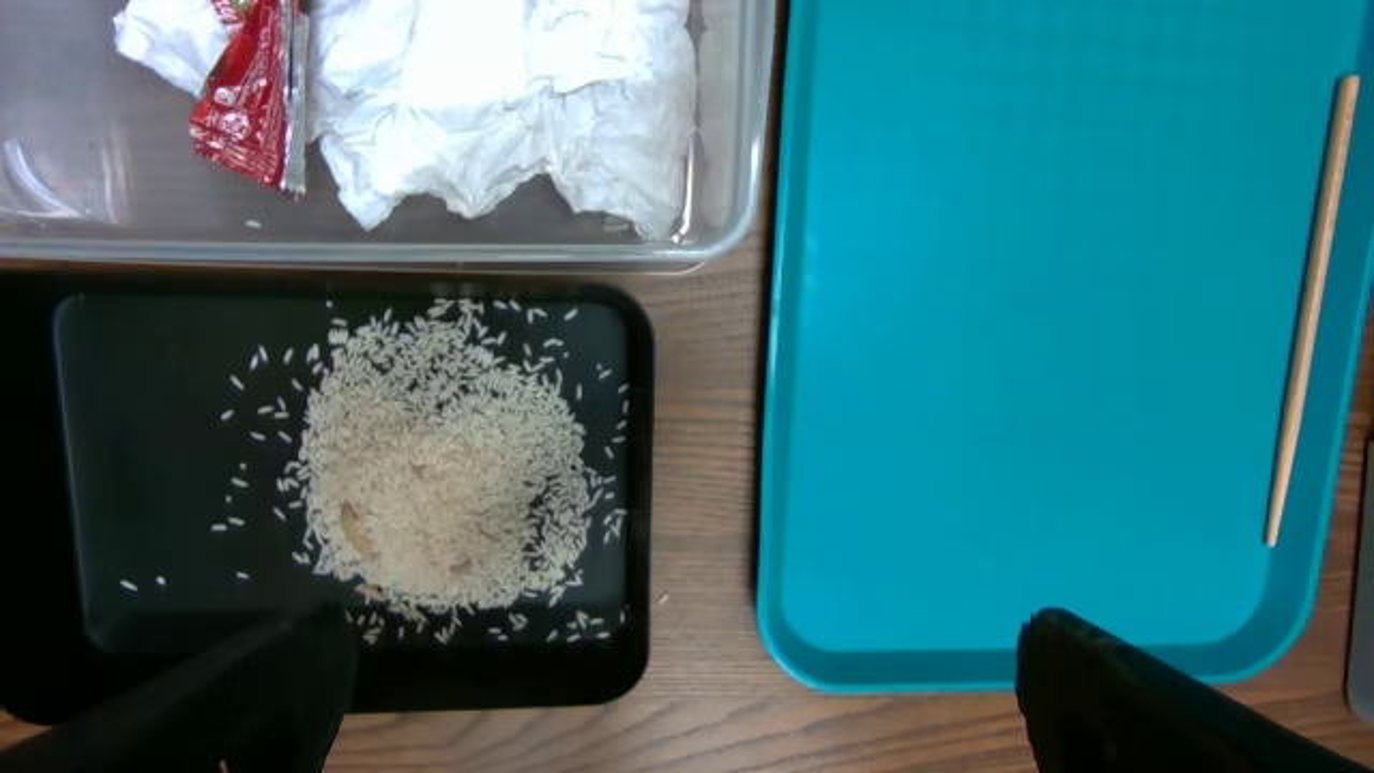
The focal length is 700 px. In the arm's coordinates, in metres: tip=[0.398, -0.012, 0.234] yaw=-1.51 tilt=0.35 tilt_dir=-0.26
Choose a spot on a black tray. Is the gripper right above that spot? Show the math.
Black tray: pixel (151, 336)
Where the gripper would land: (630, 396)
Error right in the picture ≈ -0.211 m
Error up in the picture ≈ 0.029 m
Picture right, in the arm's axes = (cos(yaw), sin(yaw)) = (cos(-1.51), sin(-1.51)) = (0.061, -0.998)
Picture up, in the arm's axes = (-sin(yaw), cos(yaw)) = (0.998, 0.061)
Move = error right · picture right + error up · picture up = -0.211 · (0.061, -0.998) + 0.029 · (0.998, 0.061) = (0.016, 0.212) m
Goal = tip + move = (0.398, -0.012) + (0.016, 0.212) = (0.414, 0.200) m
Distance to move = √(0.016² + 0.212²) = 0.213 m
Lined up (within 0.02 m)? 0.213 ≥ 0.02, so no
